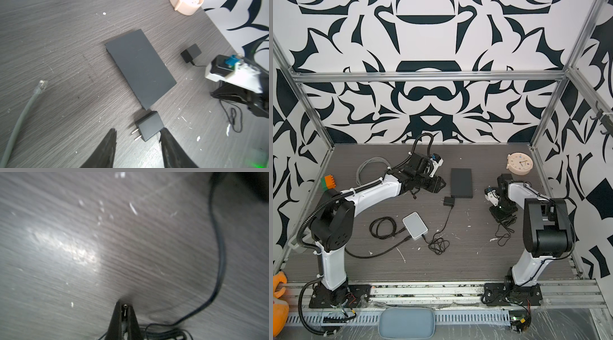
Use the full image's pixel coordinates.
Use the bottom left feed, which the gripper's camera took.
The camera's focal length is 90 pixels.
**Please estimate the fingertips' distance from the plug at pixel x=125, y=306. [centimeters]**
0.5 cm.

